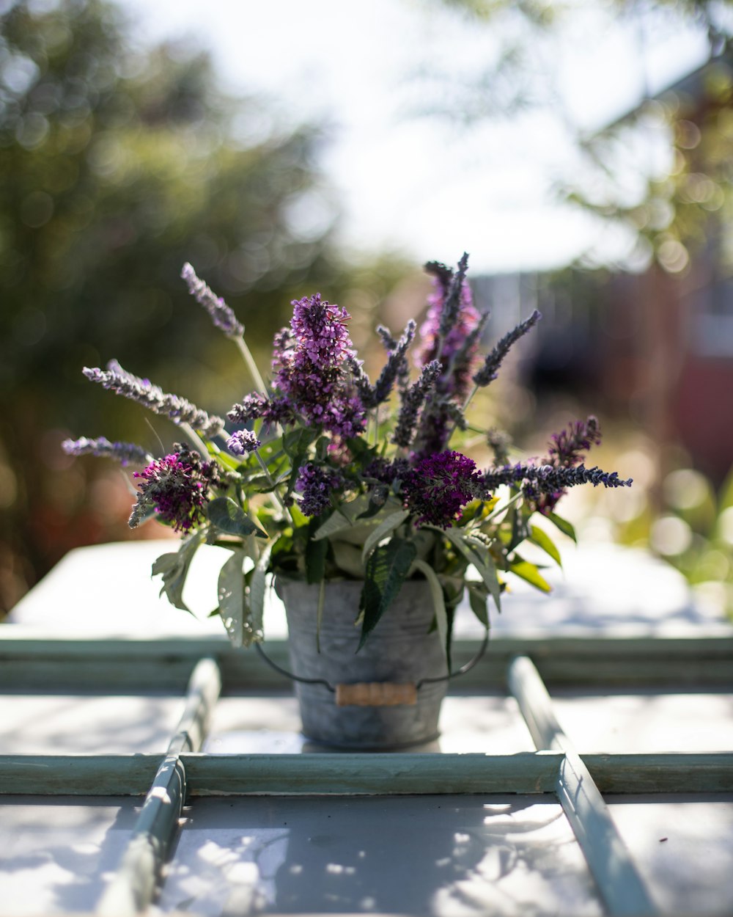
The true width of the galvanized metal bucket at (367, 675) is 129 mm.
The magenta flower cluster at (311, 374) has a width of 58 mm.
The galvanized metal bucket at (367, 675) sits 1082 mm from the camera.
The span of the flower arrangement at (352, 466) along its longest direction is 410 mm.
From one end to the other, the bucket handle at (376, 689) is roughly 158 mm.
